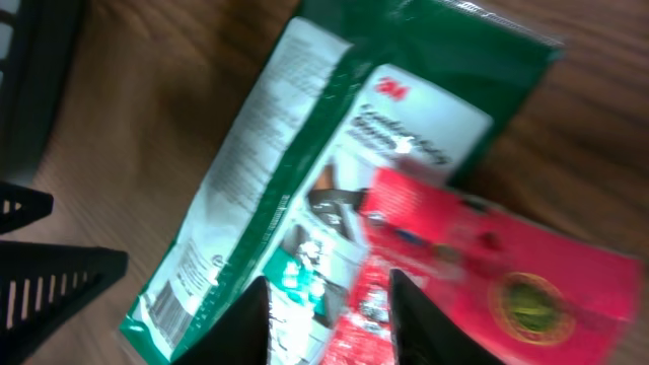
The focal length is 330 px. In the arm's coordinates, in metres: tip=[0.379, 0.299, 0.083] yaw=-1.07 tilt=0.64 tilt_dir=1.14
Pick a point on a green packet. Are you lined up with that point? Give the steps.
Green packet: pixel (398, 80)
Where the gripper would land if it went straight down: (381, 263)
Offset right in the picture ~ 0.007 m
Offset up in the picture ~ 0.092 m
Picture right, in the arm's axes = (cos(yaw), sin(yaw)) = (cos(-1.07), sin(-1.07)) = (0.480, -0.877)
Picture up, in the arm's axes = (-sin(yaw), cos(yaw)) = (0.877, 0.480)
Move = offset right * picture right + offset up * picture up = 0.007 * (0.480, -0.877) + 0.092 * (0.877, 0.480) = (0.084, 0.038) m
New position = tip + move = (0.379, 0.299) + (0.084, 0.038) = (0.463, 0.337) m
Distance to move = sqrt(0.084**2 + 0.038**2) = 0.092 m
Lined up (within 0.02 m)? 0.092 >= 0.02, so no
